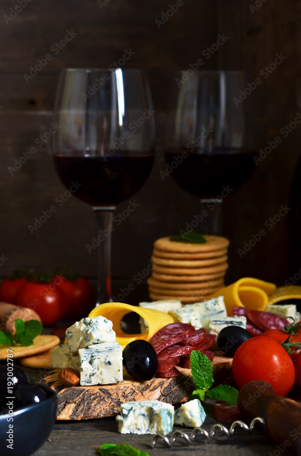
<question>What distance separates the rolled cheese slice @ <124, 309> from the camera?</question>
<answer>about 64.7 cm</answer>
<question>Report the depth value at the cherry tomato on vine @ <264, 364>.</question>
<answer>about 57.3 cm</answer>
<question>Checking: how far is the rolled cheese slice @ <124, 309> from the cherry tomato on vine @ <264, 364>?</question>
<answer>about 12.3 cm</answer>
<question>Depth of the wooden serving plank @ <120, 393> from the viewer?</question>
<answer>about 56.6 cm</answer>
<question>The red wine glass @ <104, 145> vs the surface at <2, 64>: is the first one farther from the camera? Answer yes or no.</question>
<answer>no</answer>
